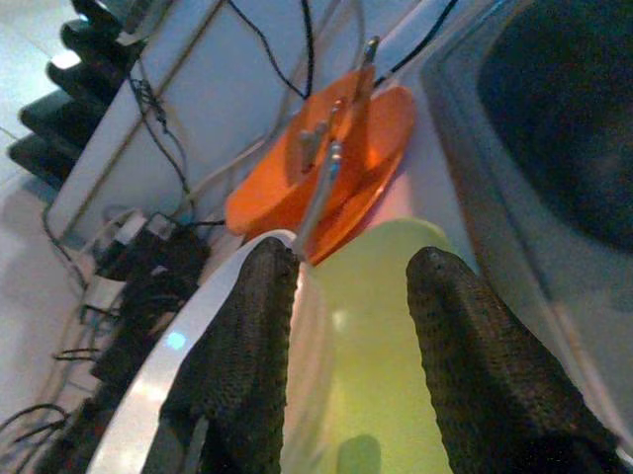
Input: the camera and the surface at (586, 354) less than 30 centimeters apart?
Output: Yes
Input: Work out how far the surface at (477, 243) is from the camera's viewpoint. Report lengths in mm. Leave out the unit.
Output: 191
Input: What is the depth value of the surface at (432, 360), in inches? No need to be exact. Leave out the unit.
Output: 3
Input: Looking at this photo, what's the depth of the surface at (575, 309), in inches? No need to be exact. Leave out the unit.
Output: 5
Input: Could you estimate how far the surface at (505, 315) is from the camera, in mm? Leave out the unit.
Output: 69
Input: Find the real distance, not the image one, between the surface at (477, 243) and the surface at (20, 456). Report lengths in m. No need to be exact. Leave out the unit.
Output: 0.64
